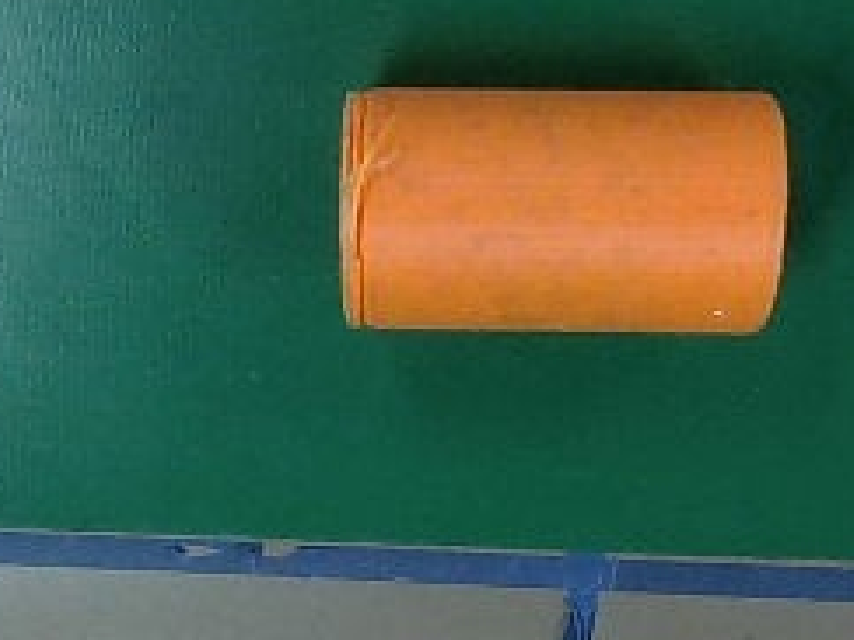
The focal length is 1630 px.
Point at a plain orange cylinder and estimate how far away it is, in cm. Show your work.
Location: (502, 211)
Endpoints: (341, 208), (785, 213)
Size in the image = √((785 - 341)² + (213 - 208)²) = 444 px
Real size ≈ 7.8 cm
Distance from the camera = focal length · real size / size in the image = 1630 · 7.8 / 444 = 28.6 cm
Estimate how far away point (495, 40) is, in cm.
31.5
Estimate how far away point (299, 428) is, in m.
0.348
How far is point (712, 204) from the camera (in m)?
0.286
